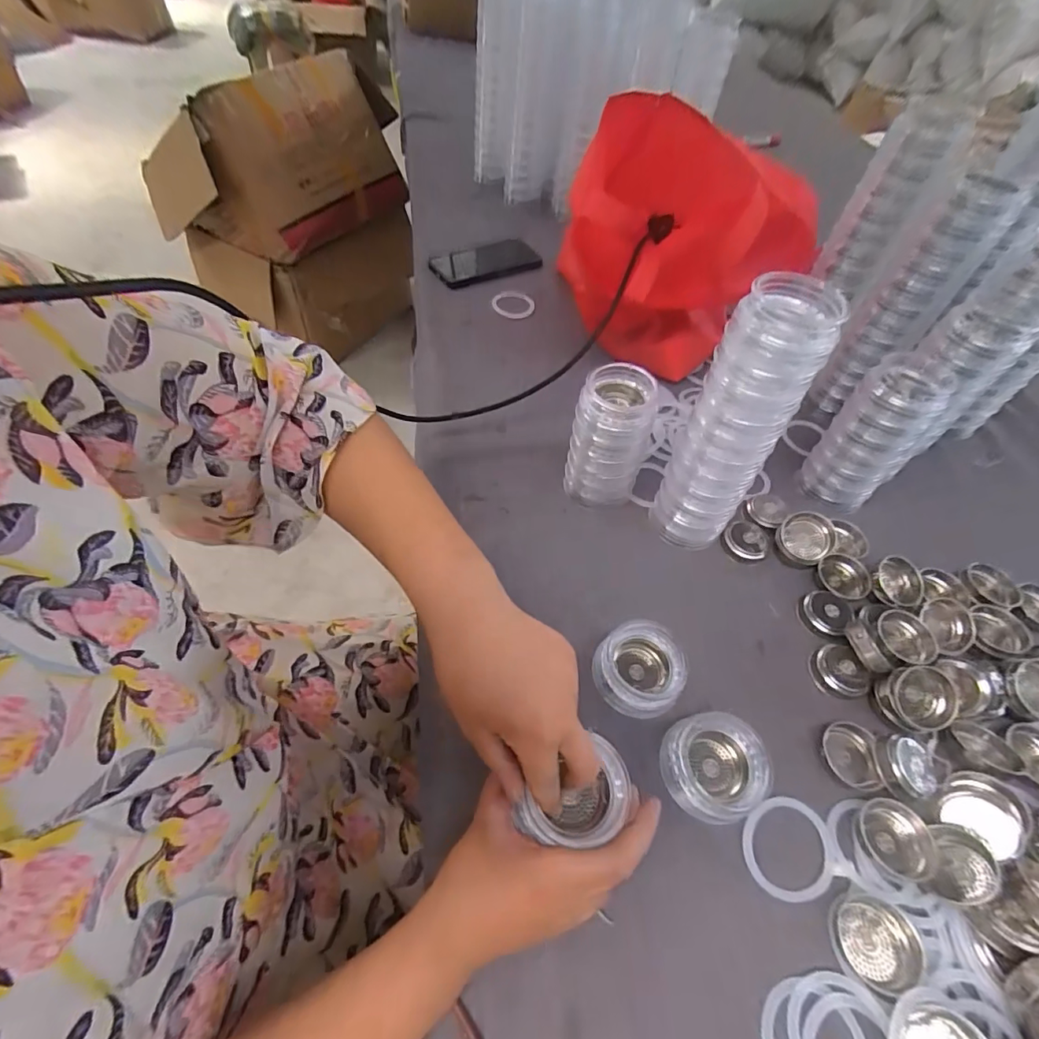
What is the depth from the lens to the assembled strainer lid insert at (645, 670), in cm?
37.4
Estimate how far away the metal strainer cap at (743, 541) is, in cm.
46.7
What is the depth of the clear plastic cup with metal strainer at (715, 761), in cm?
34.2
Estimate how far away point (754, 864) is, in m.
0.317
